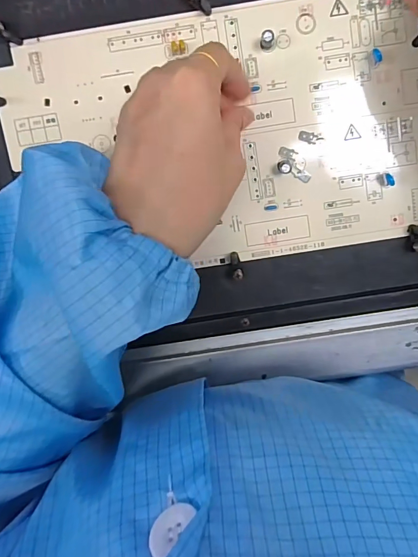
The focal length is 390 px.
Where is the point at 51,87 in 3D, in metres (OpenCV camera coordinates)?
(-0.108, -0.134, 0.262)

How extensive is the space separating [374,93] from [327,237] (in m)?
0.105

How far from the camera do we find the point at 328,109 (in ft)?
0.825

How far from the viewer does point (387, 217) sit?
27.0cm

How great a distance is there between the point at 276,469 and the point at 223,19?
0.869ft

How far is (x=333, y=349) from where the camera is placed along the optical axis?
0.959 feet

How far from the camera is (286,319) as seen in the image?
291 millimetres

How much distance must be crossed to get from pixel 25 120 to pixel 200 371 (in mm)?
220

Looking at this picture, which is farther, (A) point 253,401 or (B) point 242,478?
(A) point 253,401

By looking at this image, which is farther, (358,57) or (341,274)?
(341,274)

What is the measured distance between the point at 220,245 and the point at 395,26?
0.193 m

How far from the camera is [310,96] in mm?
250

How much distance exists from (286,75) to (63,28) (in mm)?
155

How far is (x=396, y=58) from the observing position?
0.238m

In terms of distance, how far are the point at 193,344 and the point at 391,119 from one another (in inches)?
8.63

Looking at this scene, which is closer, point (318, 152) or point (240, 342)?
point (318, 152)

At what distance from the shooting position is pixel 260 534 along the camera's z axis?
0.166m

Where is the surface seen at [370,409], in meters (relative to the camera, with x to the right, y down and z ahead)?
(0.087, 0.067, 0.210)

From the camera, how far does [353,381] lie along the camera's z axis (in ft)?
0.976

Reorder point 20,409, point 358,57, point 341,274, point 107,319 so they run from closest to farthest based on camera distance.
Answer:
1. point 107,319
2. point 20,409
3. point 358,57
4. point 341,274

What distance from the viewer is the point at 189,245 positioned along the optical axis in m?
0.188

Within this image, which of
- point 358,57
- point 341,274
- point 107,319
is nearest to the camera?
point 107,319

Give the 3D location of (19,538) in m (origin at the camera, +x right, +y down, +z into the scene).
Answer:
(-0.086, 0.118, 0.205)
